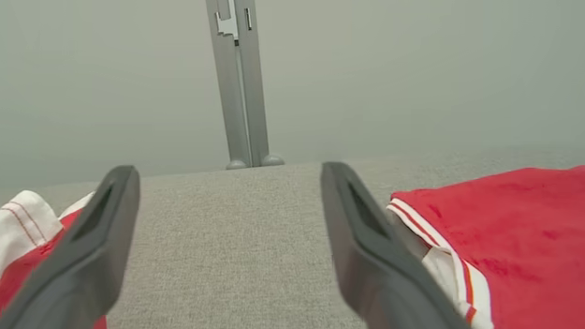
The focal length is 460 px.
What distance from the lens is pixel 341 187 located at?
102 millimetres

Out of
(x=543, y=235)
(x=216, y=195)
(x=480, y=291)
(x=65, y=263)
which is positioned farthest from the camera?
(x=216, y=195)

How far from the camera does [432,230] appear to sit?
35.4 centimetres

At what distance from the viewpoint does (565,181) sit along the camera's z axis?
1.246ft

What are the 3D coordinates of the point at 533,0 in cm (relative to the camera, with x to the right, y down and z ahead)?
(36.7, -25.4, 76.1)

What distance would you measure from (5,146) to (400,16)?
747 mm

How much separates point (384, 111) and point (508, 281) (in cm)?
56.0

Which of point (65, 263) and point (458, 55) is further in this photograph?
point (458, 55)

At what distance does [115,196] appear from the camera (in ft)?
0.303

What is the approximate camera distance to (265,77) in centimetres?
78.9

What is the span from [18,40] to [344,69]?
566 mm

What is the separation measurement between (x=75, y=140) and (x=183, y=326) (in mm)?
625

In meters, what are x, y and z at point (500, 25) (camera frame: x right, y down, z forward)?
(0.323, -0.220, 0.776)

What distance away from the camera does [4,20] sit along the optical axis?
704mm

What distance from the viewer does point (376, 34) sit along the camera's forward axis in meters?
0.769

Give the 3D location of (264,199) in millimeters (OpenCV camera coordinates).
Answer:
(-28, 33, 450)

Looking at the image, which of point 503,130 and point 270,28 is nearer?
point 270,28

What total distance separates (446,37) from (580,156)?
1.036ft

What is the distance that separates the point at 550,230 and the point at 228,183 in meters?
0.284

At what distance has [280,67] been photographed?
784mm

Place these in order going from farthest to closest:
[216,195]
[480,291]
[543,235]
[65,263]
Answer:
[216,195]
[543,235]
[480,291]
[65,263]

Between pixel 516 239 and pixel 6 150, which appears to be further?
pixel 6 150

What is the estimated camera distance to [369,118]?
83.3 centimetres
